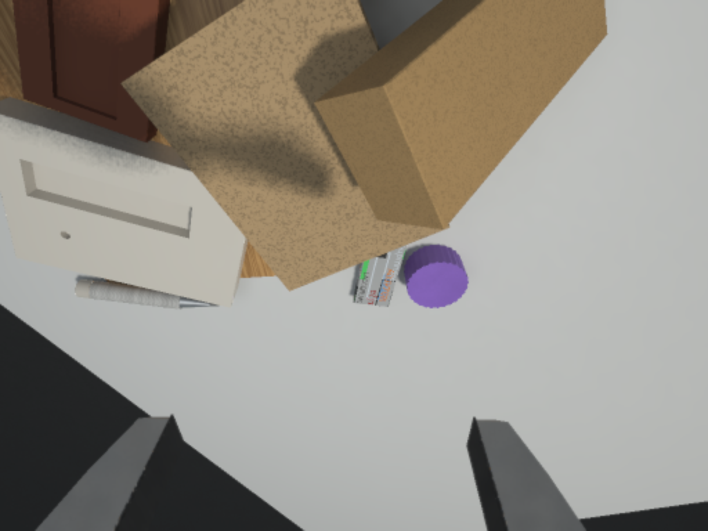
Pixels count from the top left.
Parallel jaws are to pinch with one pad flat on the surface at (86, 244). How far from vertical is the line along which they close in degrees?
0°
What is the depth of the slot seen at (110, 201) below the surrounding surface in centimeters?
1.0 cm
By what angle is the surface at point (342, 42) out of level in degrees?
0°
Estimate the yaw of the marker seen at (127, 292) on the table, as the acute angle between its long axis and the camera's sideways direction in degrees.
10°
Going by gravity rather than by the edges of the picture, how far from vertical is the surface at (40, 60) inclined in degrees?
90°
